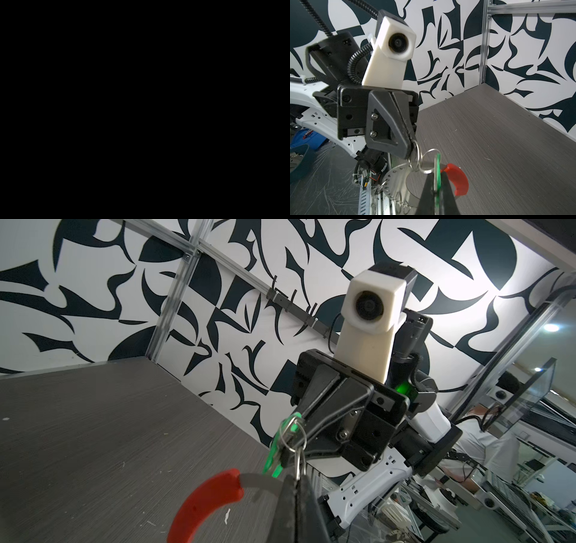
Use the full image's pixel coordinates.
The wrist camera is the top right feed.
Input: Depth of the green tag @ x=437, y=163 from the viewer?
Output: Approx. 9.3cm.
Input: For this image, is the point at x=334, y=82 less than 40cm away from the camera? (yes/no)
Output: Yes.
Input: Find which of the point at x=549, y=125 and the point at x=441, y=64 lies farther from the camera.
Output: The point at x=441, y=64.
Input: Is the point at x=342, y=133 farther from the camera than the point at x=522, y=37? (yes/no)
Output: No.
